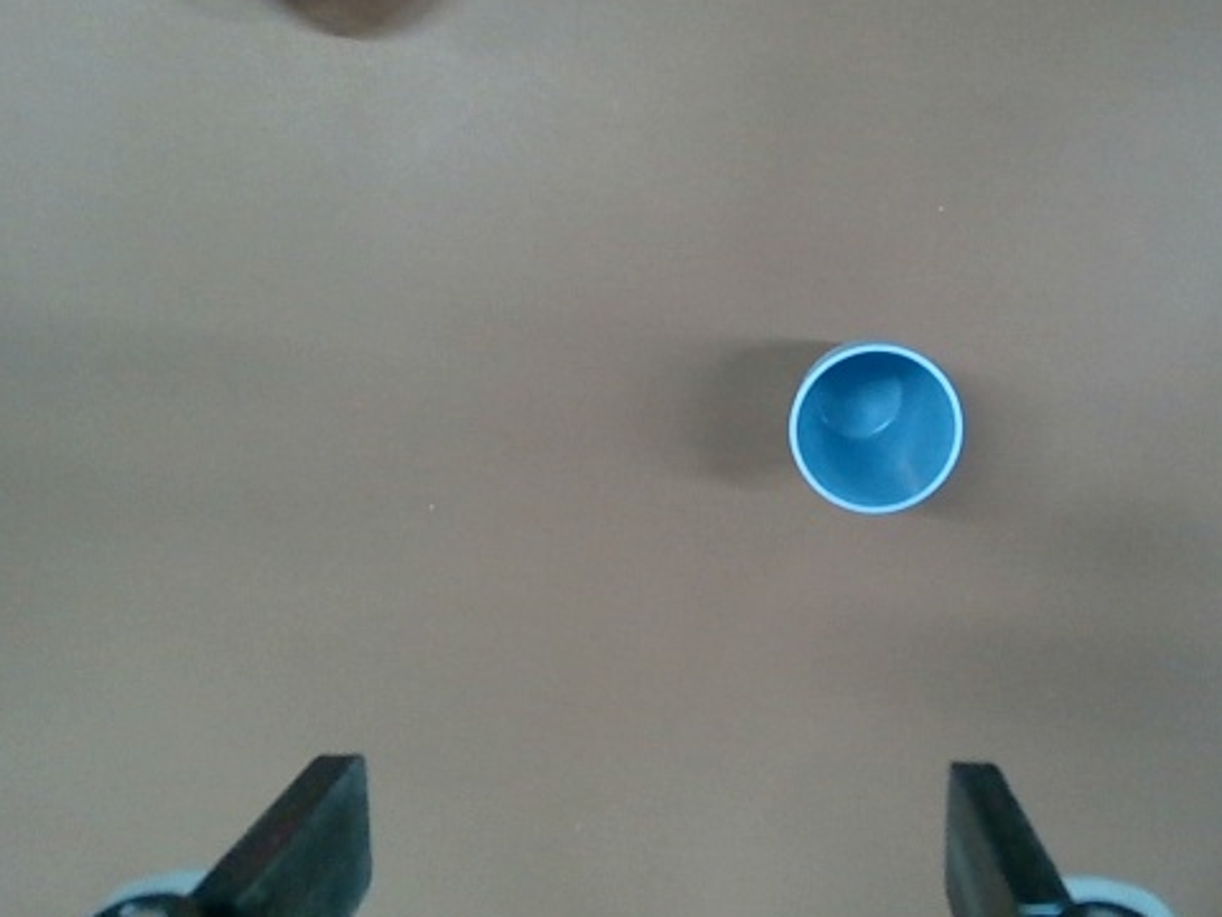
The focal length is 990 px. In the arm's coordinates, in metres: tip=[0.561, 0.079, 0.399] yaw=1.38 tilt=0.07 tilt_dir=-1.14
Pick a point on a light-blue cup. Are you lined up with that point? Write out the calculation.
Light-blue cup: at (874, 421)
Where the gripper would land: (747, 419)
Gap right in the picture ≈ 0.071 m
Gap up in the picture ≈ 0.000 m
Picture right, in the arm's axes = (cos(yaw), sin(yaw)) = (cos(1.38), sin(1.38)) = (0.190, 0.982)
Picture up, in the arm's axes = (-sin(yaw), cos(yaw)) = (-0.982, 0.190)
Move = gap right * picture right + gap up * picture up = 0.071 * (0.190, 0.982) + 0.000 * (-0.982, 0.190) = (0.013, 0.070) m
Target = tip + move = (0.561, 0.079) + (0.013, 0.070) = (0.574, 0.149) m
Distance to move = sqrt(0.013^2 + 0.070^2) = 0.071 m
Lined up (within 0.02 m)? 0.071 >= 0.02, so no
